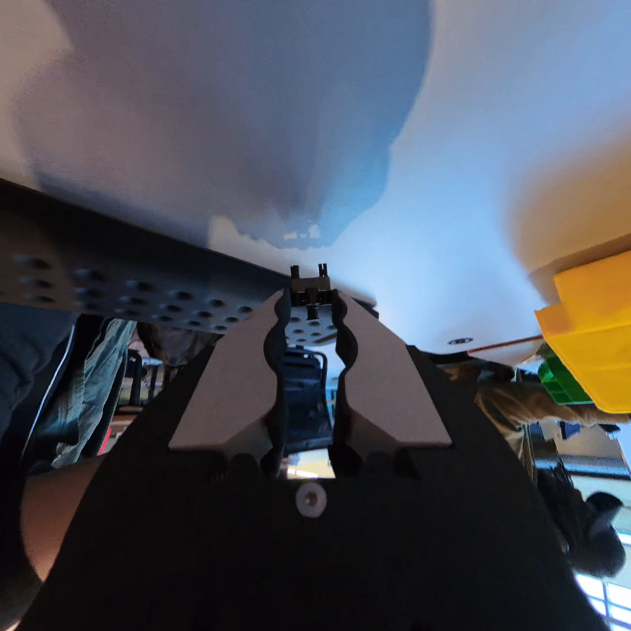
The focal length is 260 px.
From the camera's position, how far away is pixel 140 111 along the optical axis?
8.8cm

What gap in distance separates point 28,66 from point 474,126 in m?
0.142

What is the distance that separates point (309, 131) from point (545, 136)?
3.60 inches

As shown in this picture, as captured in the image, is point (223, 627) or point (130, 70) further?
point (130, 70)

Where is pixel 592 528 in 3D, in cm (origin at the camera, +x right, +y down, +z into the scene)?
(79.7, 61.5, 76.2)

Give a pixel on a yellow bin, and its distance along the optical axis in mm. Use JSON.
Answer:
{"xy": [597, 324], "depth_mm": 179}

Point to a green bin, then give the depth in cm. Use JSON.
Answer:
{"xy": [560, 382], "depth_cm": 45.1}

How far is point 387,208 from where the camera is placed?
13.4 cm

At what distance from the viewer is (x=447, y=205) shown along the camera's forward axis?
0.135 m

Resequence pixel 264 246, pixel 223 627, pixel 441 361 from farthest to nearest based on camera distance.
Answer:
1. pixel 441 361
2. pixel 264 246
3. pixel 223 627

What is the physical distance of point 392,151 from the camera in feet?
0.347

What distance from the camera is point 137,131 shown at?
94 mm

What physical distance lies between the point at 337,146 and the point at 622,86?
0.095 m

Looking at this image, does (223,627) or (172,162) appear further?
(172,162)

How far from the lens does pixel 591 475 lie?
15.809 feet

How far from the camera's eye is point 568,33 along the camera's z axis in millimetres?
75

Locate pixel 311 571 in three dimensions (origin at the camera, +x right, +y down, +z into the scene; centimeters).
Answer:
(-0.1, 4.0, 4.2)

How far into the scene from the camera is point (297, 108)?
3.52 inches

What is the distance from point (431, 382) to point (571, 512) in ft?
3.899
